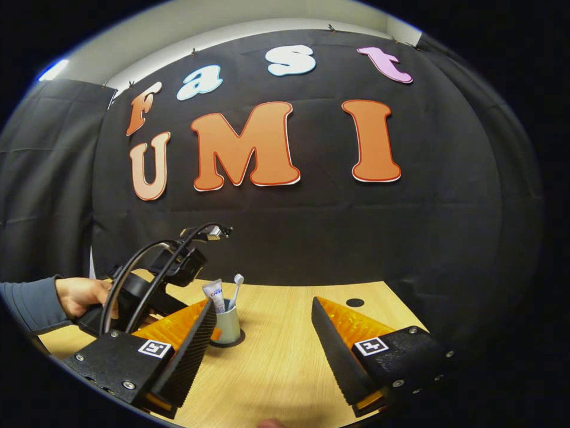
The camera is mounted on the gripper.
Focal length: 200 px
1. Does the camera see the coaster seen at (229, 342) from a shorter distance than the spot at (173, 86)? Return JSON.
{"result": true}
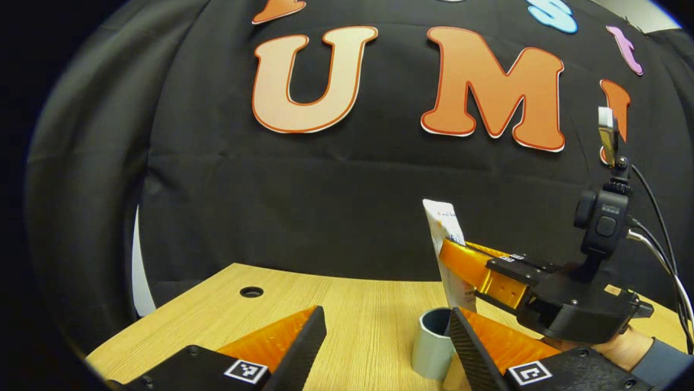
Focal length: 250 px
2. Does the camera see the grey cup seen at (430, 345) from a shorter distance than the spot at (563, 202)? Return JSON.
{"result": true}
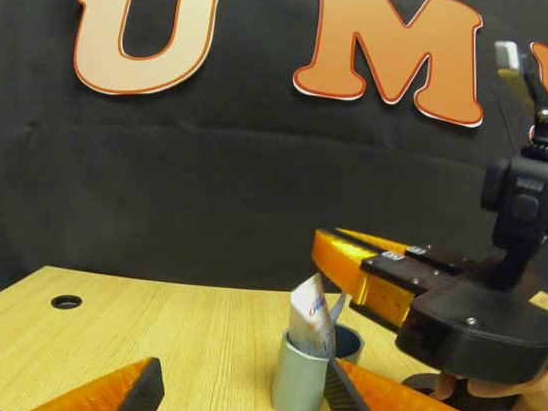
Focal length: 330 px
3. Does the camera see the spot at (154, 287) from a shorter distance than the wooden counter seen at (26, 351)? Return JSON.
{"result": false}
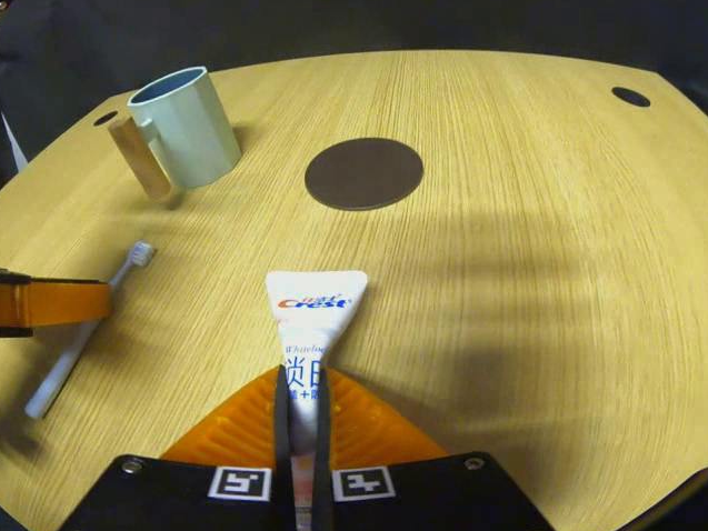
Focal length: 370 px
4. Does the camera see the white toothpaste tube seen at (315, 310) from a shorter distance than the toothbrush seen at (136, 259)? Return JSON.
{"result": true}
